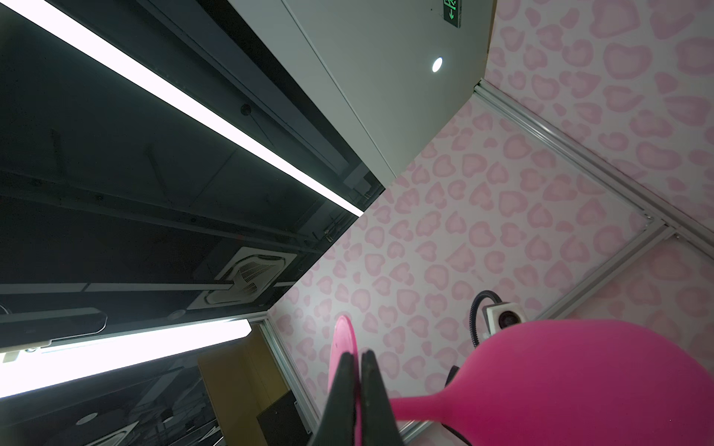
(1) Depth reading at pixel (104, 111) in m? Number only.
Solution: 1.745
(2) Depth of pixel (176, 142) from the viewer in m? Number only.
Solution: 2.165
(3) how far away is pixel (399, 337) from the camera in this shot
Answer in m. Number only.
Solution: 0.755
